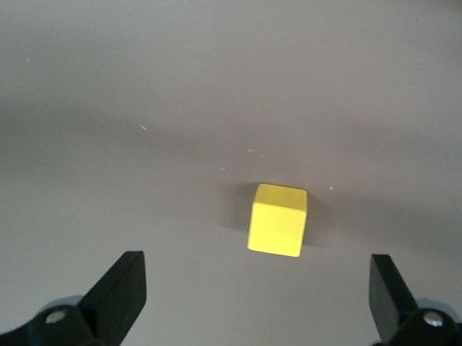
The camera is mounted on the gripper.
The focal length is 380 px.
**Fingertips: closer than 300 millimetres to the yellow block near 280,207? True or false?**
true

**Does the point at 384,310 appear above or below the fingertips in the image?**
below

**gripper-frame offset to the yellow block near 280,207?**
right: 7 millimetres, down: 37 millimetres and forward: 182 millimetres

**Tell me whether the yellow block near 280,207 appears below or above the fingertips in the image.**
above

